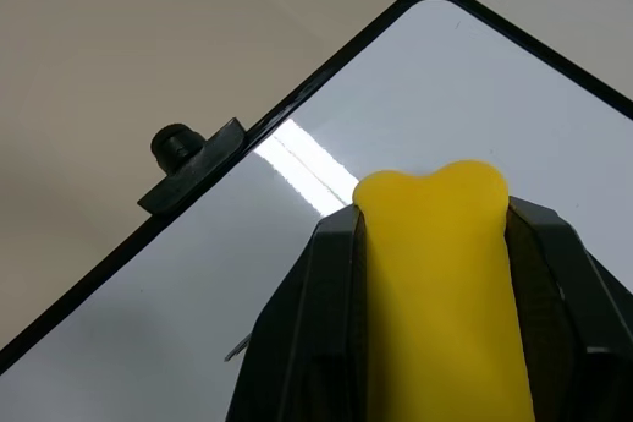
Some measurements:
Side to side, the width of the small black knob @ (175, 144) is about 1.2 centimeters.
The 3D distance between the small yellow sponge eraser @ (446, 374) and the small black knob @ (175, 144) comes to 9.0 centimeters.
